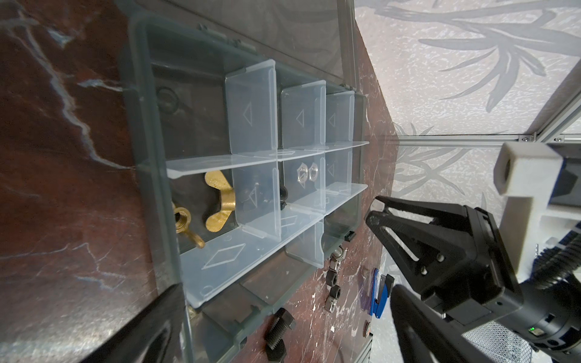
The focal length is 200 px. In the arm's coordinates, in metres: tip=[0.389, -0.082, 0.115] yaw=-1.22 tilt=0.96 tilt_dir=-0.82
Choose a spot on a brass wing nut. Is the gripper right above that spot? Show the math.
Brass wing nut: at (215, 178)
Where the gripper would land: (190, 247)
Gap right in the image ≈ 0.028 m
Gap up in the image ≈ 0.043 m
Image right, in the arm's axes = (cos(yaw), sin(yaw)) = (cos(-1.22), sin(-1.22)) = (0.344, -0.939)
Image up, in the arm's axes = (-sin(yaw), cos(yaw)) = (0.939, 0.344)
Move = gap right × image right + gap up × image up = 0.028 × (0.344, -0.939) + 0.043 × (0.939, 0.344) = (0.050, -0.012) m
New position = tip + move = (0.389, -0.082) + (0.050, -0.012) = (0.439, -0.094) m
Distance to move = √(0.050² + (-0.012)²) = 0.051 m
Lined up (within 0.02 m)? 0.051 ≥ 0.02, so no
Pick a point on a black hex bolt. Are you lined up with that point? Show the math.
Black hex bolt: at (285, 322)
Where the gripper would land: (190, 247)
Gap right in the image ≈ 0.115 m
Gap up in the image ≈ -0.138 m
Image right, in the arm's axes = (cos(yaw), sin(yaw)) = (cos(-1.22), sin(-1.22)) = (0.344, -0.939)
Image up, in the arm's axes = (-sin(yaw), cos(yaw)) = (0.939, 0.344)
Move = gap right × image right + gap up × image up = 0.115 × (0.344, -0.939) + (-0.138) × (0.939, 0.344) = (-0.090, -0.155) m
New position = tip + move = (0.389, -0.082) + (-0.090, -0.155) = (0.299, -0.237) m
Distance to move = √((-0.090)² + (-0.155)²) = 0.179 m
Lined up (within 0.02 m)? 0.179 ≥ 0.02, so no
